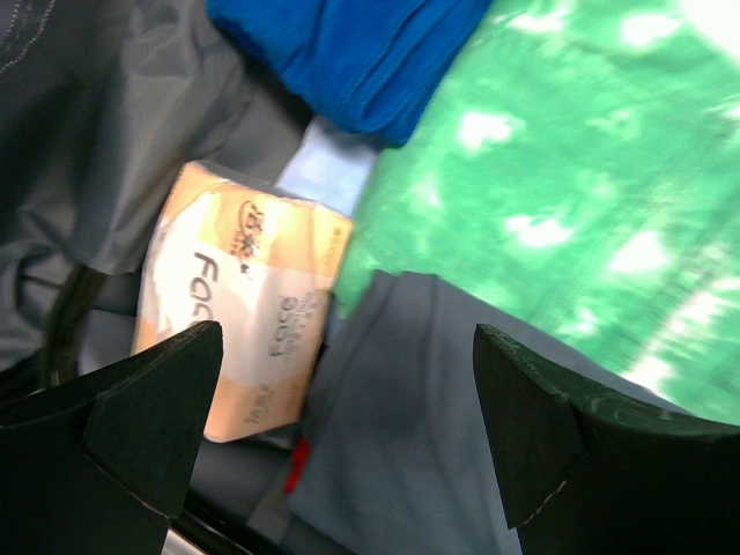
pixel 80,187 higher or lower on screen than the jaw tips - higher
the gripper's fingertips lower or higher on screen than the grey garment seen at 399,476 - higher
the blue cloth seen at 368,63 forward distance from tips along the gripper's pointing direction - 0.136 m
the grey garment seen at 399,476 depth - 0.247 m
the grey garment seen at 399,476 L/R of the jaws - right
